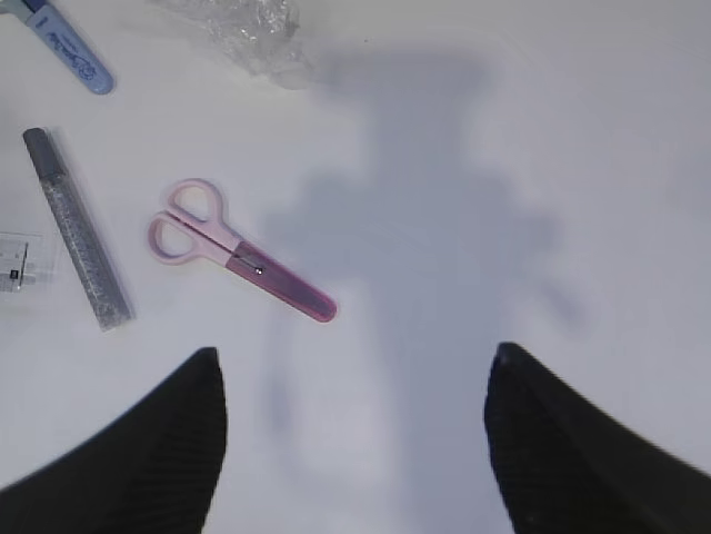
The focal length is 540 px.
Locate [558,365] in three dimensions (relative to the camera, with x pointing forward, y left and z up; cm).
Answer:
(30.3, -11.1, -6.6)

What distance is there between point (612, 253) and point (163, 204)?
262mm

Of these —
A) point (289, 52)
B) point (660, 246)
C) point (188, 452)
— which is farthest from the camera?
point (289, 52)

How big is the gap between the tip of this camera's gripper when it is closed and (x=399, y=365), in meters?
0.19

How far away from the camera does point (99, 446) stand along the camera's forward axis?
80 millimetres

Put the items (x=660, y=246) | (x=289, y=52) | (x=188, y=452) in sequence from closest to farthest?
(x=188, y=452)
(x=660, y=246)
(x=289, y=52)

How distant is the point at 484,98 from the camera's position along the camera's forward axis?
0.32 meters

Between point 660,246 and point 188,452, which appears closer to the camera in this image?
point 188,452

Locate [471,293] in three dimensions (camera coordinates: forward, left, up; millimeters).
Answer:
(310, -65, -26)

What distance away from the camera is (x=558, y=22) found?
32.2 cm

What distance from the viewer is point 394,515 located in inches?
11.84

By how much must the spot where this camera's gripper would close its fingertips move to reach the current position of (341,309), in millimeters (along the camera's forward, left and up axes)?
(193, 8, -11)

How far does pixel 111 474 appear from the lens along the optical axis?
7.3 centimetres

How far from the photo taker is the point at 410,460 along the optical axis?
30.3 cm

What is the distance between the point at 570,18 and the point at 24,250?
0.35 m

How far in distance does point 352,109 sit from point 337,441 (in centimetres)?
19.2

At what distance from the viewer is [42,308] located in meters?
0.33

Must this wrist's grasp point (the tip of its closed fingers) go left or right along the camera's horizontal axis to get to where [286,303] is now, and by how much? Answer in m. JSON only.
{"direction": "left", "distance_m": 0.041}

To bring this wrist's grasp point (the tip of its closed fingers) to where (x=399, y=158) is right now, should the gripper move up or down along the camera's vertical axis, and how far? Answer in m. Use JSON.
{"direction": "up", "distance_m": 0.077}

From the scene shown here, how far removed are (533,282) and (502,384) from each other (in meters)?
0.21

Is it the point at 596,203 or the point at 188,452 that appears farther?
the point at 596,203

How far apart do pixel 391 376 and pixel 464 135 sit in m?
0.15

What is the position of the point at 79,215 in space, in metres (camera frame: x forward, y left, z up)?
(0.325, 0.165, 0.018)

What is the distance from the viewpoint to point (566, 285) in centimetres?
30.7

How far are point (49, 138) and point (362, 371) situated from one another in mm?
238

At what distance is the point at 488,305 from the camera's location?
30.9 cm
